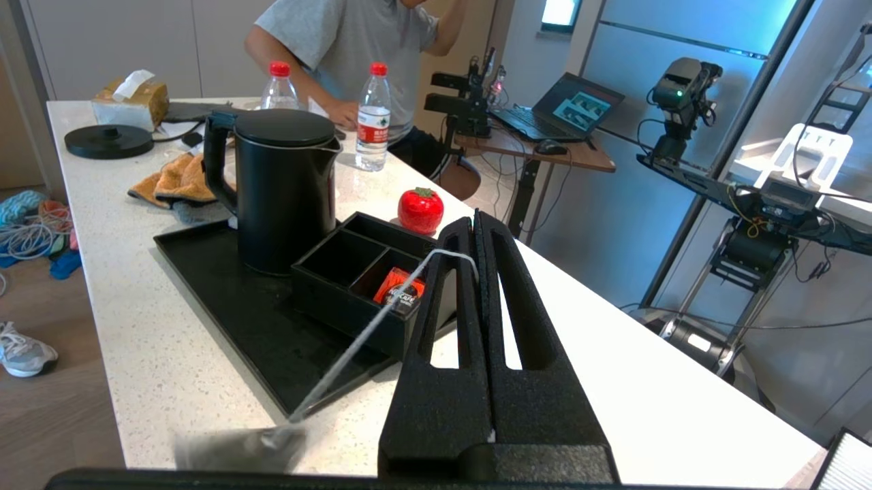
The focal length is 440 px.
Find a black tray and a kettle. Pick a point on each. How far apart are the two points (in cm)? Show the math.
Black tray: pixel (289, 346), depth ~ 48.4 cm
Kettle: pixel (280, 201), depth ~ 53.0 cm
Difference in the image plane ~ 16.7 cm
Depth difference = 53.0 - 48.4 = 4.6 cm
Straight-line distance = sqrt(difference in the image plane**2 + depth difference**2) = sqrt(16.7**2 + 4.6**2) = 17.3 cm
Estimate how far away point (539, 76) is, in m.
3.501
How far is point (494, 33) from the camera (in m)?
2.902
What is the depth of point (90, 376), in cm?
138.1
